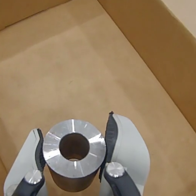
<question>How far would I have to move to get from the surface at (153, 7) to the surface at (167, 97) in a straight line?</question>
<answer>Approximately 9.5 centimeters</answer>
<question>How far would I have to move to get from the surface at (135, 107) to the surface at (9, 32) in a straight line?</question>
<answer>Approximately 18.2 centimeters</answer>
<question>How far would I have to move to get from the surface at (19, 33) to the surface at (49, 80) in a straight line?</question>
<answer>Approximately 7.7 centimeters</answer>
<question>Which one's further back, the surface at (159, 143) or the surface at (9, 32)?</question>
<answer>The surface at (9, 32)</answer>
<question>what depth is the surface at (153, 7) at</question>
<answer>Approximately 19.7 centimeters</answer>
<question>Distance of the surface at (135, 107) from the lens?</question>
<answer>Approximately 21.3 centimeters</answer>
<question>Tell me the distance from the camera to the surface at (167, 97).</question>
<answer>Approximately 22.2 centimeters</answer>
